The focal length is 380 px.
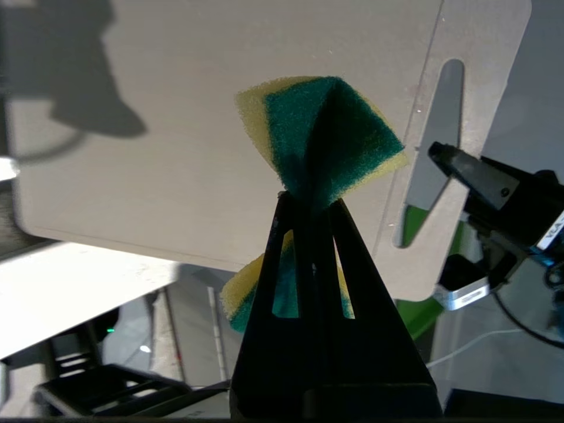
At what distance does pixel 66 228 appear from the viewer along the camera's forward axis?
331 millimetres

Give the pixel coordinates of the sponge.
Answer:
(319, 133)

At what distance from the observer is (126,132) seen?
12.23 inches

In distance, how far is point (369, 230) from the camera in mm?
309

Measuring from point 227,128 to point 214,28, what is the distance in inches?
2.92

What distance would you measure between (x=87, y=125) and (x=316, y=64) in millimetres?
190

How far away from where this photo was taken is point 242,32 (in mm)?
289

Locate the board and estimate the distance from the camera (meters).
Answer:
(181, 147), 0.312 meters

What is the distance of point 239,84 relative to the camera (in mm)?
298

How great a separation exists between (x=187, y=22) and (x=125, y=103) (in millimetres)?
80

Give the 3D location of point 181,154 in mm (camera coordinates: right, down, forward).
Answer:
(-83, -47, 314)

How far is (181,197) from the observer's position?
324mm

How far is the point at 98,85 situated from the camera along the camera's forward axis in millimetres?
301

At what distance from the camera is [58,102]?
304 mm

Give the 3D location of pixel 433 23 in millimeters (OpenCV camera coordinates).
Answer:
(111, -138, 283)

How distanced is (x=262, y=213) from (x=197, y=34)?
0.486 ft
